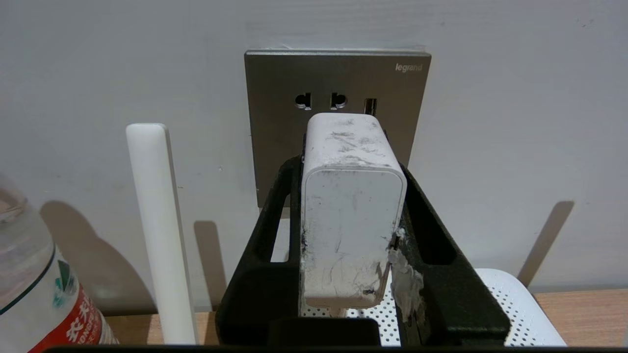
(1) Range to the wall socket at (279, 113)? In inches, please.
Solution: 6
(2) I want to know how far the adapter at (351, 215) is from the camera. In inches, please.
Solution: 4
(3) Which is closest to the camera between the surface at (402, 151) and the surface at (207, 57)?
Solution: surface at (207, 57)
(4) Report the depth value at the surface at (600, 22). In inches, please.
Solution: 6
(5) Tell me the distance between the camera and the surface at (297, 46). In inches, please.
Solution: 6
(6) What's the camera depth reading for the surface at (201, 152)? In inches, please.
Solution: 7
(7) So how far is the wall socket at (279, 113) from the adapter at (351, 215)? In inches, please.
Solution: 3
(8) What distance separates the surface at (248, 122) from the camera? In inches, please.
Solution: 7
